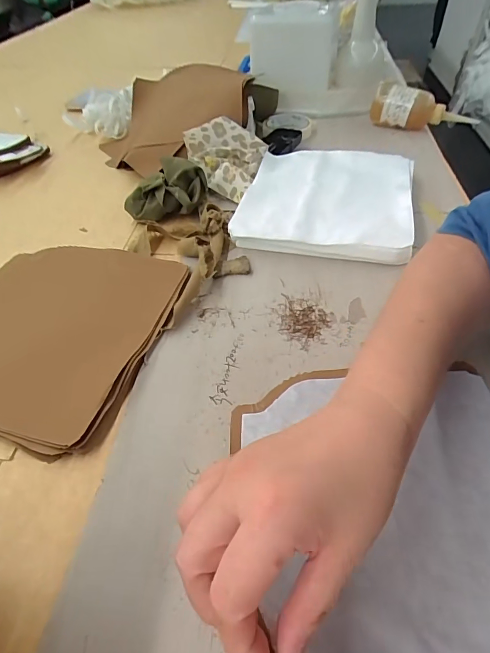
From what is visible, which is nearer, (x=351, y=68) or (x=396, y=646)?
(x=396, y=646)

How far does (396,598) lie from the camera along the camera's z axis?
22.9 centimetres

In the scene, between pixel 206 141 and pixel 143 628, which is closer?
pixel 143 628

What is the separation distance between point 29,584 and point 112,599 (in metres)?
0.059

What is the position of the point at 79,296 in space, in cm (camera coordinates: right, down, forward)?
(-19.8, -3.6, 45.0)

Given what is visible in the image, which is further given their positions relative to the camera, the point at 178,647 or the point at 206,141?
the point at 206,141

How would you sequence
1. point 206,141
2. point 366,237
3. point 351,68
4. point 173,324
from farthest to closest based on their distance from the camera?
point 351,68 > point 206,141 > point 366,237 > point 173,324

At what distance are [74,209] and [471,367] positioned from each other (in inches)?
21.60

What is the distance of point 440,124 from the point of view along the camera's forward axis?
2.245ft

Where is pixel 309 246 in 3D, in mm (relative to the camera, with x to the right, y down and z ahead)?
(76, -95, 445)

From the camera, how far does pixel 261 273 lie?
44.4cm

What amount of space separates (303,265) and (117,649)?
381mm

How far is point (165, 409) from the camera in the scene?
0.326 m

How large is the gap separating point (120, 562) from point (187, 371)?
0.517ft

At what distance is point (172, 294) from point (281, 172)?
0.863 feet

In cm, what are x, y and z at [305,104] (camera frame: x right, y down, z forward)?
(11.9, -43.4, 73.4)

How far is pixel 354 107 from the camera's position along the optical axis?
0.745 metres

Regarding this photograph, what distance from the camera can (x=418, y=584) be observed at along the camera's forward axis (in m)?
0.234

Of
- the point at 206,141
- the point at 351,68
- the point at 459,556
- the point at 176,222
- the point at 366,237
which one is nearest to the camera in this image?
the point at 459,556

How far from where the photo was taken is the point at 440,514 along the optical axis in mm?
257

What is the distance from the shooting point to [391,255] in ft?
1.387

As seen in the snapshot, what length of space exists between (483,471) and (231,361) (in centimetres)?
21.8

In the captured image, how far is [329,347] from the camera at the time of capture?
0.363 m
